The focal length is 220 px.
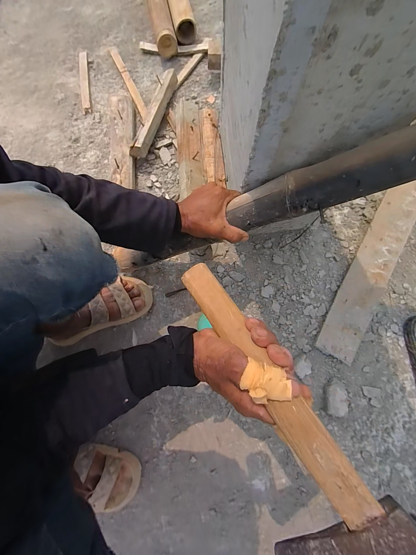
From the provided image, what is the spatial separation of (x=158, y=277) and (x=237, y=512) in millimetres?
536

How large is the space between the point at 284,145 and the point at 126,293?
0.430m

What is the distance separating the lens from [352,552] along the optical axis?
0.179 metres

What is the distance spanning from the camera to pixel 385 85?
0.229m

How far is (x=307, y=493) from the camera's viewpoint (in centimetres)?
46.0

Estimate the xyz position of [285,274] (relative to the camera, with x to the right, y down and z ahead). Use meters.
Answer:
(0.193, -0.007, 0.558)

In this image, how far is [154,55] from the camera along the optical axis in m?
0.708

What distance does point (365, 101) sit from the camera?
0.243 m

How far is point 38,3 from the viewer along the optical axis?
771mm

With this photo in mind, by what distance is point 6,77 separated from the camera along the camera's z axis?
0.714 meters

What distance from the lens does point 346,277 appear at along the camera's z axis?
53.6 cm

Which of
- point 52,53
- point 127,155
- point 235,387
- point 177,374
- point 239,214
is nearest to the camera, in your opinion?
point 235,387

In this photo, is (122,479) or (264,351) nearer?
(264,351)

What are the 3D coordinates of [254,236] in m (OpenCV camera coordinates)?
(0.119, -0.106, 0.574)

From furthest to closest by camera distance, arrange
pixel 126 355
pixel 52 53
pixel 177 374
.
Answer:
pixel 52 53 > pixel 126 355 > pixel 177 374

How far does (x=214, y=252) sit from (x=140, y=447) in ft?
1.579

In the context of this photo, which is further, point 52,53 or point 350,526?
point 52,53

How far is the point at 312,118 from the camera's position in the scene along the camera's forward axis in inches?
10.04

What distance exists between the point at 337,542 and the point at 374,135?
1.427 ft

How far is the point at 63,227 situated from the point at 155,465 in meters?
0.547

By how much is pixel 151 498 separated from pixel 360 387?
1.715 ft

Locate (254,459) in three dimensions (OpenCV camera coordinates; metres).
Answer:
(0.102, 0.395, 0.489)

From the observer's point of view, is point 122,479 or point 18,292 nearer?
point 18,292
